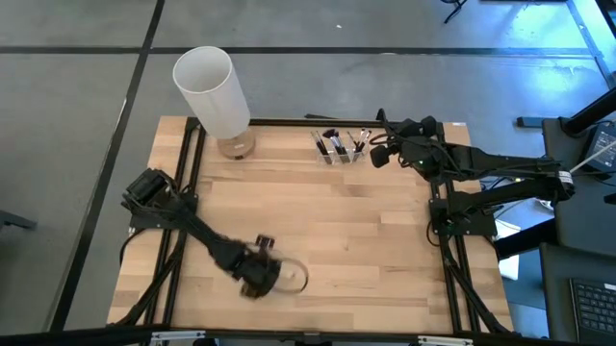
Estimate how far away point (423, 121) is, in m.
0.768
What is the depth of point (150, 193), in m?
0.674
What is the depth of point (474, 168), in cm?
65.7
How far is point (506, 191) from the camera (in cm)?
80.3
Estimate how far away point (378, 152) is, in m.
0.761
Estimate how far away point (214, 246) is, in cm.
71.9
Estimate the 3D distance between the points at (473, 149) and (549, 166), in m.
0.162
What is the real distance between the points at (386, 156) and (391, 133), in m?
0.071
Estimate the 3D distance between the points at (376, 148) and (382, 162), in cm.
4.4
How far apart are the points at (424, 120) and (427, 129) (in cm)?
2.3
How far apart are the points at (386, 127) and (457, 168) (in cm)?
22.8
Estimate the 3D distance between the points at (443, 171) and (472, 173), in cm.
6.7
